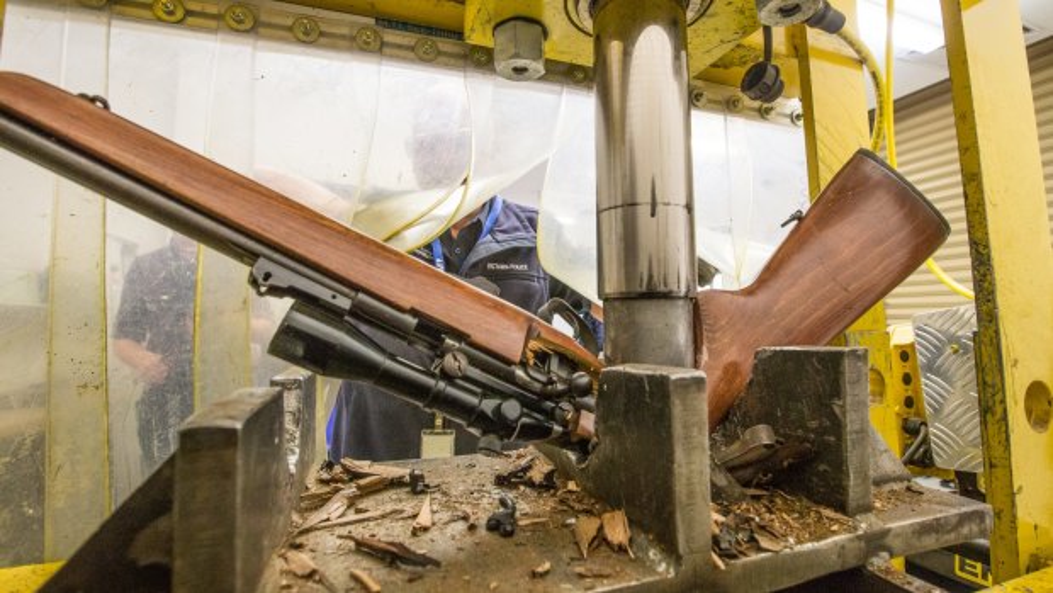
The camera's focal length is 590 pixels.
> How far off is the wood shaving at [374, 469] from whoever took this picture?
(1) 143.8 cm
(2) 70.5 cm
(2)
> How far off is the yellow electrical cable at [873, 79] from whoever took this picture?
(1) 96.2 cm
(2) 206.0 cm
(1)
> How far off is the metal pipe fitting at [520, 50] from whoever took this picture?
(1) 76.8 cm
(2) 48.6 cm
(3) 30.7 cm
(1)
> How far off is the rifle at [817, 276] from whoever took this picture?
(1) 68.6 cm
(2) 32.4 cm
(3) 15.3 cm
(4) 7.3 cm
(1)
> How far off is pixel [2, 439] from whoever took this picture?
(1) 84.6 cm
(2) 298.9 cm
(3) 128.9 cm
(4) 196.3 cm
(1)
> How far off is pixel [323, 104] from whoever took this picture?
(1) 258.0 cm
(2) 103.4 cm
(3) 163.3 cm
(2)
